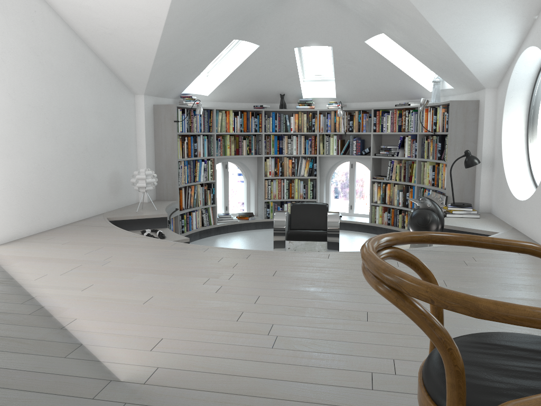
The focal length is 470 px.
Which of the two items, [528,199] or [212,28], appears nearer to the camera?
[528,199]

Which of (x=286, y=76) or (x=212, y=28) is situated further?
(x=286, y=76)

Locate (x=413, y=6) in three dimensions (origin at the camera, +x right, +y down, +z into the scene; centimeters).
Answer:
(130, -166, 427)

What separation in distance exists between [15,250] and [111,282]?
134 centimetres

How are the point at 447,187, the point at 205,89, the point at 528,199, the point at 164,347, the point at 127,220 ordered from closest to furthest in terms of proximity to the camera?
the point at 164,347, the point at 528,199, the point at 127,220, the point at 447,187, the point at 205,89

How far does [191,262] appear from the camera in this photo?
138 inches

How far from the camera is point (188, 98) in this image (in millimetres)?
7065

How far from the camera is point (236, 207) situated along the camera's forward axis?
91.1ft

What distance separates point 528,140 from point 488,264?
94.2 inches

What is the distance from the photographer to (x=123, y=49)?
5.31m

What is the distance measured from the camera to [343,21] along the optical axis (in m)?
6.34

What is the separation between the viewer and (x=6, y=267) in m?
3.38

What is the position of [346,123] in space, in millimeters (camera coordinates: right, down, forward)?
(1274, -1084, 7815)

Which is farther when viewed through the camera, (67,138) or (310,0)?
(310,0)

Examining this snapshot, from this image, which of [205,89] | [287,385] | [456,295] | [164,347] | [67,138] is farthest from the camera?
[205,89]

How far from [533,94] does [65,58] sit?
4998 mm

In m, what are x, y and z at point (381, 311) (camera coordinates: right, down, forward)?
(0.60, 0.66, 2.54)

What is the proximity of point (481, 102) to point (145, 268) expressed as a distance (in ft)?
14.8

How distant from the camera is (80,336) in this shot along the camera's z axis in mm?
2228

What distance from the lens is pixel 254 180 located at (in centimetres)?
831

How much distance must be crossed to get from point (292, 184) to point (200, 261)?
4.75m

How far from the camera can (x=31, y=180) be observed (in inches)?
175

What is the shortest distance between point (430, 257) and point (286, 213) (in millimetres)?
2567
